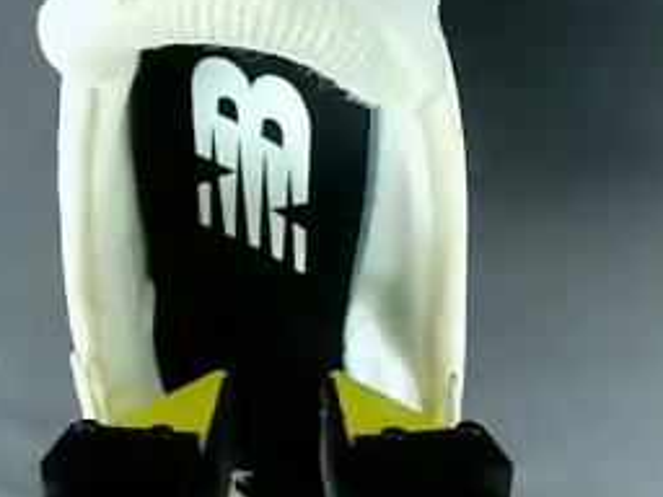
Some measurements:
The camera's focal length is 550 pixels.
The black insole at x=252, y=177 and the surface at x=446, y=257: which is further from the camera?
A: the black insole at x=252, y=177
B: the surface at x=446, y=257
A

The surface at x=86, y=275 is how far from the camera?
A: 2 cm
B: 5 cm
C: 9 cm
D: 1 cm
C

Distance, the surface at x=446, y=257 to the black insole at x=252, y=177?
A: 3 cm
B: 25 cm
C: 6 cm
D: 12 cm
C

